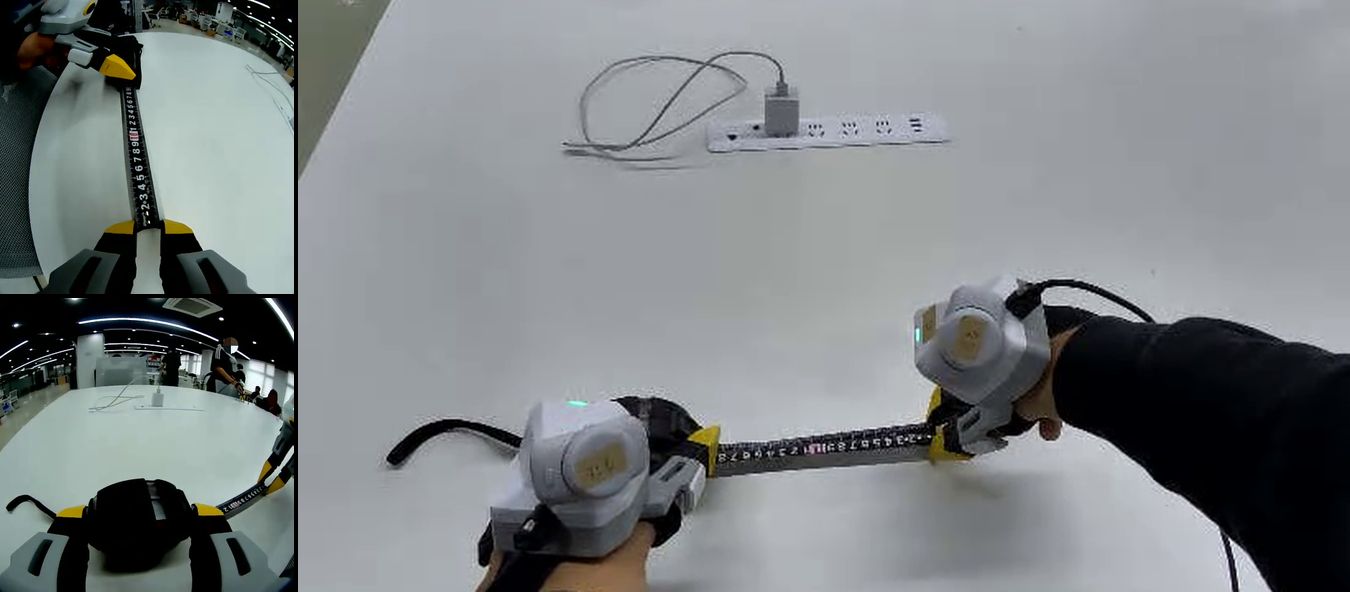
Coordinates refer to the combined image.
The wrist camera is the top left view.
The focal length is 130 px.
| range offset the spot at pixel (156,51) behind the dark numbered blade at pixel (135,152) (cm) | 12 |
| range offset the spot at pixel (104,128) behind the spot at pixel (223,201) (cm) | 4 |
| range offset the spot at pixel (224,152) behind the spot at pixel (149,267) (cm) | 5 |
